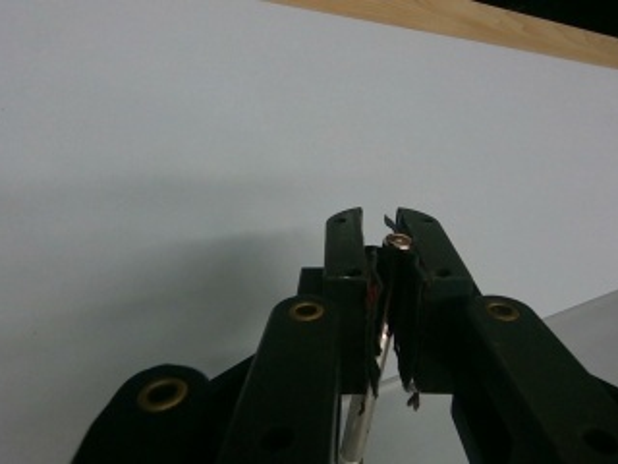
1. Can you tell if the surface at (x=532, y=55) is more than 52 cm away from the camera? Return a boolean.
false
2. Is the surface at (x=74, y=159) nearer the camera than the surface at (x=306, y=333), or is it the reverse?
the surface at (x=306, y=333)
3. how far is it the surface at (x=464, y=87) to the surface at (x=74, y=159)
~21.1 cm
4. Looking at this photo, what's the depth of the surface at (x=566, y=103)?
~29.3 cm
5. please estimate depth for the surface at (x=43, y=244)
~11.9 cm
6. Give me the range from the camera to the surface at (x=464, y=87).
~24.7 cm
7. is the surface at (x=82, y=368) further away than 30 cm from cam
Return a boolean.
false
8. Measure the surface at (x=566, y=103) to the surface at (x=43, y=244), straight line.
~32.9 cm
